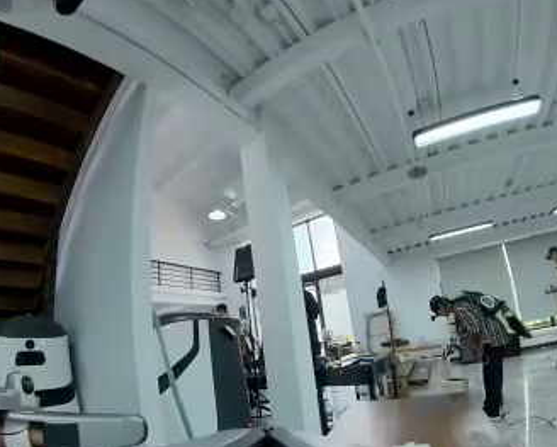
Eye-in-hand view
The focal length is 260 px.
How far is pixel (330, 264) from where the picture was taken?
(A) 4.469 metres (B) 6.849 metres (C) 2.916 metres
B

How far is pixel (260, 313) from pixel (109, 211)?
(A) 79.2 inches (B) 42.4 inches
B

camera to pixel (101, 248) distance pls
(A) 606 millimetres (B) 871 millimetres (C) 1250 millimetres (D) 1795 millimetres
C

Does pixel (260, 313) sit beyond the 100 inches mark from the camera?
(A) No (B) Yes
A

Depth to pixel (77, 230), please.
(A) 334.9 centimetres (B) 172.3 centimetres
B

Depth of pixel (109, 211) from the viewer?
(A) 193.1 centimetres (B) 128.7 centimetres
B

